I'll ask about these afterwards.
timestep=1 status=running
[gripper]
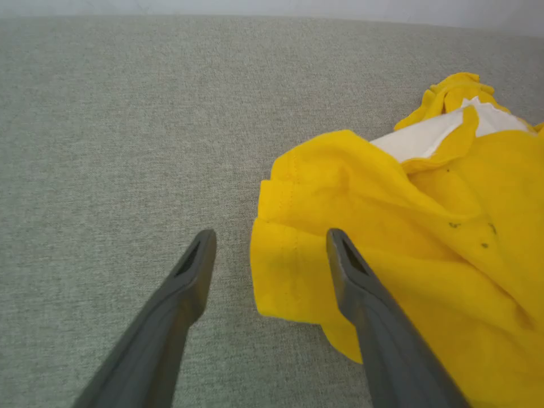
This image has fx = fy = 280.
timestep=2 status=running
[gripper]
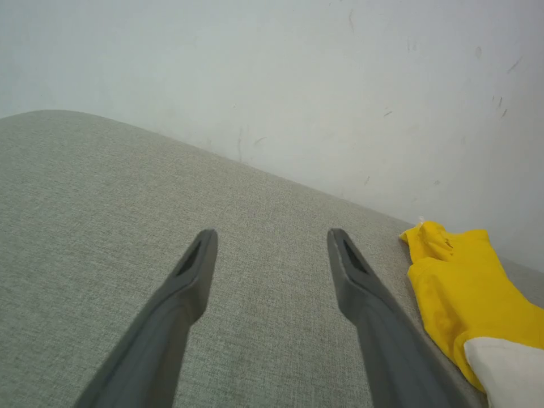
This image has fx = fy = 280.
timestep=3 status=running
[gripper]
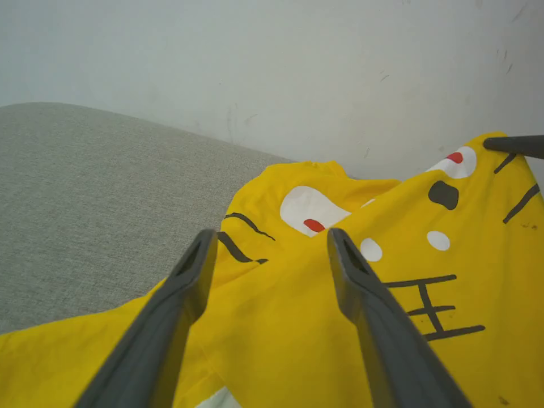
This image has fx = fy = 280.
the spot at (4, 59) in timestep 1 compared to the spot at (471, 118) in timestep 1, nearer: The spot at (471, 118) in timestep 1.
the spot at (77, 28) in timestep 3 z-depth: 46.0 cm.
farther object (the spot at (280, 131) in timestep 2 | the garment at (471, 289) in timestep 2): The spot at (280, 131) in timestep 2.
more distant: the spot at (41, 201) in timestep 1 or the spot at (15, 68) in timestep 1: The spot at (15, 68) in timestep 1.
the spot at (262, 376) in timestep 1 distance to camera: 13.3 cm.
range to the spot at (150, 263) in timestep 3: 19.4 cm.
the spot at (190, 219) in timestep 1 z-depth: 16.0 cm.
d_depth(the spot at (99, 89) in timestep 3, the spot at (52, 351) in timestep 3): 38.1 cm.
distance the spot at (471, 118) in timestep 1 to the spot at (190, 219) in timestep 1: 16.7 cm.
